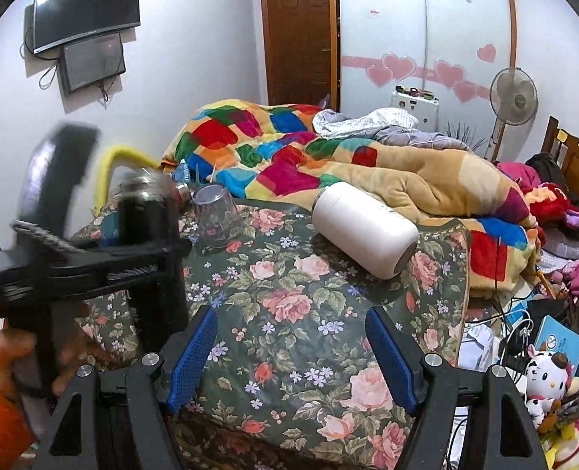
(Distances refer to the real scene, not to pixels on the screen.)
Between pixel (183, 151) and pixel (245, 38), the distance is 2.181 meters.
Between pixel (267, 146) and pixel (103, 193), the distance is 0.995 meters.
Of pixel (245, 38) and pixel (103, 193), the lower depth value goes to pixel (103, 193).
